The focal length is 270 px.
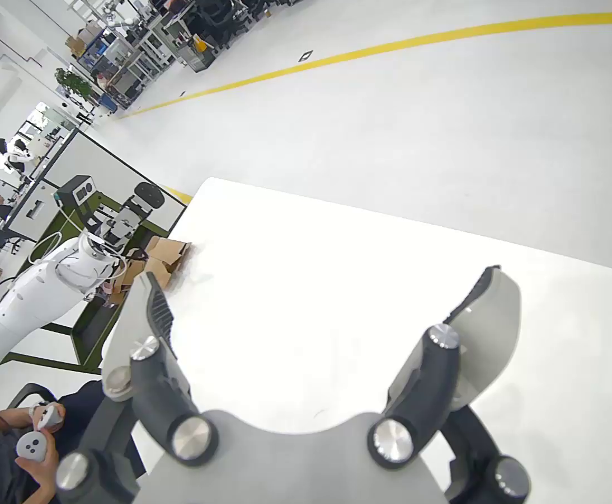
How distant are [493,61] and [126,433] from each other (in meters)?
1.878

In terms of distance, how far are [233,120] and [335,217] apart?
243.3cm

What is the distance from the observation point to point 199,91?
11.020ft

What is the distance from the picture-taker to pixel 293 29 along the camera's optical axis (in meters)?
2.853

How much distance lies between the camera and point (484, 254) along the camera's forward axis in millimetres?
322

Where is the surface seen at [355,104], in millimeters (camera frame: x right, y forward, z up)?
(317, 1691, 955)

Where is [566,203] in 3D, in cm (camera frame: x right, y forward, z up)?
(86.9, 82.7, 16.4)

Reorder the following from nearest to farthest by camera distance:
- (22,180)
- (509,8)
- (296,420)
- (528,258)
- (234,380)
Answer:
(528,258) < (296,420) < (234,380) < (509,8) < (22,180)

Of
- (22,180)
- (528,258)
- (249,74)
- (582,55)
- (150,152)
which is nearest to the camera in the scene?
(528,258)

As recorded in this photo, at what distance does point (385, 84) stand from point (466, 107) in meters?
0.609

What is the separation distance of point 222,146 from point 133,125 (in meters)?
3.049

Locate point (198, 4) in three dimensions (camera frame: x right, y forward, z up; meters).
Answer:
(-1.286, 2.993, 2.976)

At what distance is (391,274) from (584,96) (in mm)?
1302

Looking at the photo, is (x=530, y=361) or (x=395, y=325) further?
(x=395, y=325)

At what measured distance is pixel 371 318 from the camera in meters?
0.368

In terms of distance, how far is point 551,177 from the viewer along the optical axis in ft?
2.917

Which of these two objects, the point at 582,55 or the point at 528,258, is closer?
the point at 528,258

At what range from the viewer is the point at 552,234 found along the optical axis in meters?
0.812

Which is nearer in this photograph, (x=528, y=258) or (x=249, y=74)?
(x=528, y=258)

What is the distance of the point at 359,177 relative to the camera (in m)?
1.388

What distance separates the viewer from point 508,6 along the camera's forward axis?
1394mm

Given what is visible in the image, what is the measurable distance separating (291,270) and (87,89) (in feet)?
21.606

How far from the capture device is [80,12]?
162.01 inches
